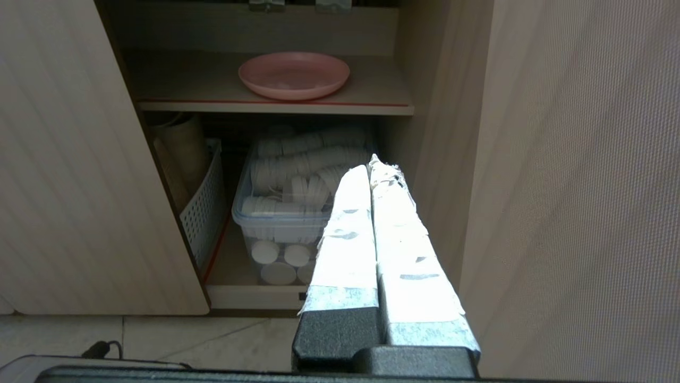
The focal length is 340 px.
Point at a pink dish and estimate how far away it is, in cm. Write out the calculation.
Location: (291, 76)
Edges: (239, 76), (348, 76)
Span in the image = 348 − 239 = 109 px
True span ≈ 19.4 cm
Distance from the camera = focal length × true span ÷ span in the image = 340 × 19.4 ÷ 109 = 60.5 cm
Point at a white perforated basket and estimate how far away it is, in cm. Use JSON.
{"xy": [202, 217], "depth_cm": 77.6}
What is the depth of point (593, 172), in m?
0.211
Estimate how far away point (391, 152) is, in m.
0.733
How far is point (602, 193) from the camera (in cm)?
20.6
